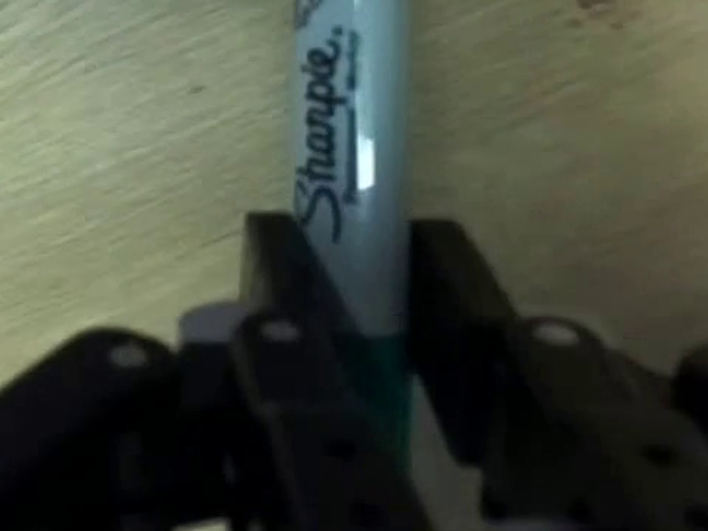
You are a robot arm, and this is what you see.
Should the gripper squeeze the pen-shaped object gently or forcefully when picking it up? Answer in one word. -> Gently
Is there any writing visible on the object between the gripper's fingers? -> Yes, there is black lettering printed along its side.
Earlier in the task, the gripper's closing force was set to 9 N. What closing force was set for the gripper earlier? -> It was 9 N.
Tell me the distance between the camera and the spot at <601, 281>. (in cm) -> 33.1 cm
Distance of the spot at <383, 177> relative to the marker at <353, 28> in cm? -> 2.4 cm
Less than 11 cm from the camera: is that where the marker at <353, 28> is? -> No
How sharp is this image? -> The image is rather soft and blurry, especially around the gripper.
